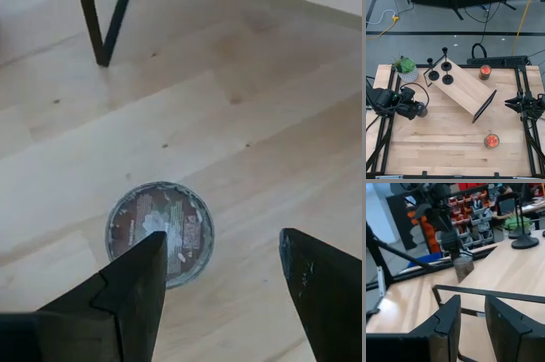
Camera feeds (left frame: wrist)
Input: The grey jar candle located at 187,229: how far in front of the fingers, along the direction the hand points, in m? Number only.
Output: 0.111
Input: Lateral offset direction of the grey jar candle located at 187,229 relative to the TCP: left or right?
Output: left
